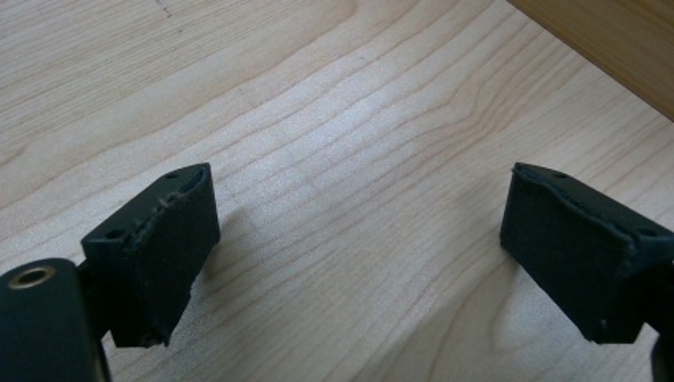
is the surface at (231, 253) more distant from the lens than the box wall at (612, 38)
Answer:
nope
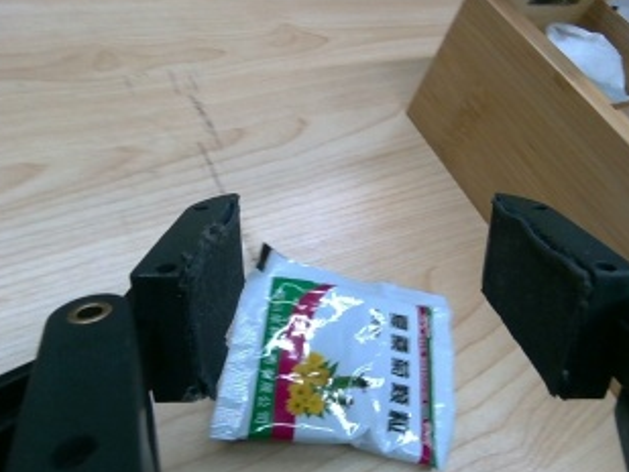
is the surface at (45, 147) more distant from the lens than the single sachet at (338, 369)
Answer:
yep
